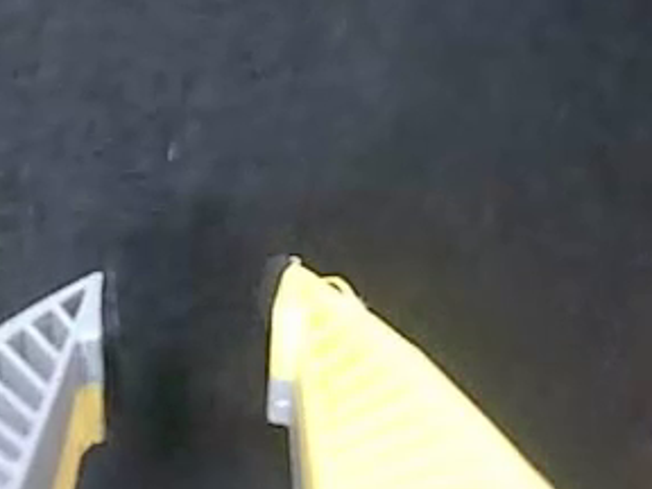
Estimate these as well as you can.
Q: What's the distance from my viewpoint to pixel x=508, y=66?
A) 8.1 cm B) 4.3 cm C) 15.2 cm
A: C
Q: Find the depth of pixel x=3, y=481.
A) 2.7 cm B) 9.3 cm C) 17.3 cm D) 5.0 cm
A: B
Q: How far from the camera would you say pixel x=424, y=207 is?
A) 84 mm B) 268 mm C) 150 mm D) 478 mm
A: C
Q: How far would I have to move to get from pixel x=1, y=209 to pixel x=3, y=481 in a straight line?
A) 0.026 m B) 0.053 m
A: B
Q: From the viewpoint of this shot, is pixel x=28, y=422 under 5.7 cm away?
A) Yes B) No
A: B
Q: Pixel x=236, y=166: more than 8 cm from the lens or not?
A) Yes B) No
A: A
